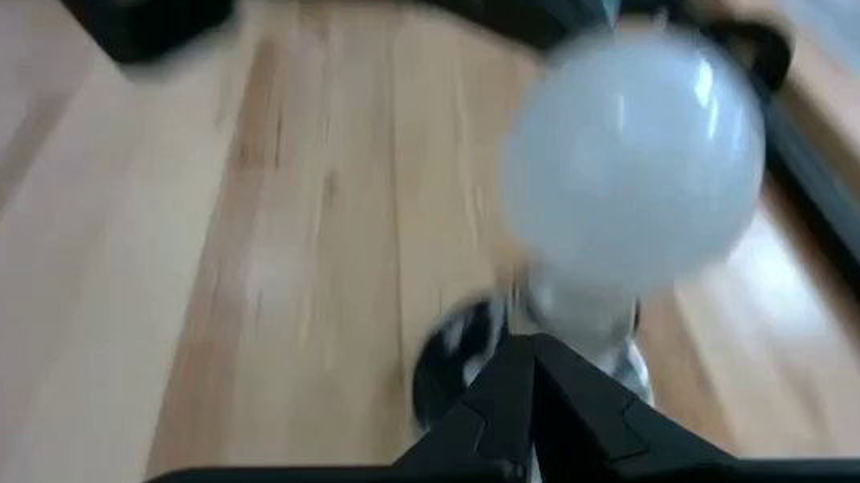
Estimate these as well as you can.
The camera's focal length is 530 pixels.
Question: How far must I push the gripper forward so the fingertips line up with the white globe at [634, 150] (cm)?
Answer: roughly 1.6 cm

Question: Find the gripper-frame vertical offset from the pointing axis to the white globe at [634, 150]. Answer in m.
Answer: 0.040 m up

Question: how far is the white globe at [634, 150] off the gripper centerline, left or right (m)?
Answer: 0.020 m to the right

